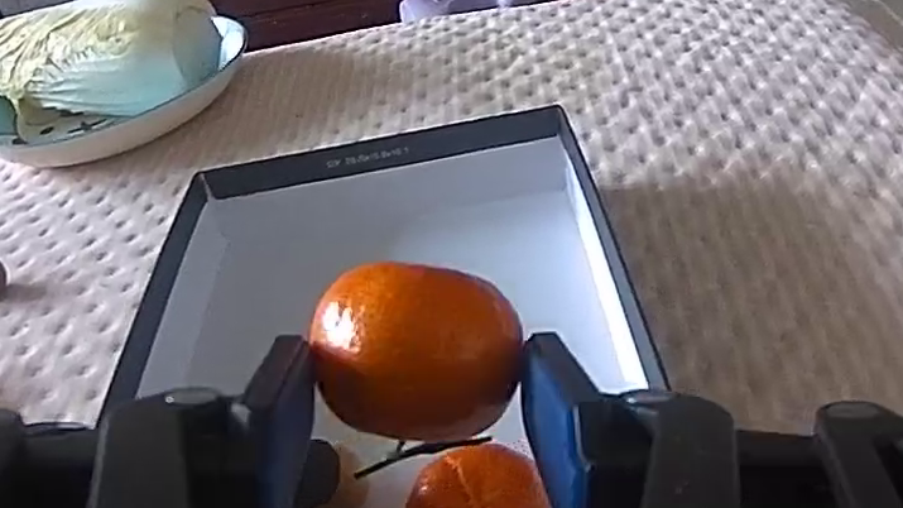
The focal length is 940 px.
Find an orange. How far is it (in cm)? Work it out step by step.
Pixel: (413, 351)
Opposite edges: (405, 438), (422, 265)
Size in the image = sqrt((422 - 405)**2 + (438 - 265)**2) = 174 px
Real size ~ 2.6 cm
Distance = focal length * real size / size in the image = 940 * 2.6 / 174 = 14.0 cm
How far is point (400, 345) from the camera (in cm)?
13.3
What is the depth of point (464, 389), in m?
0.132
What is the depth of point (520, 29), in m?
0.623
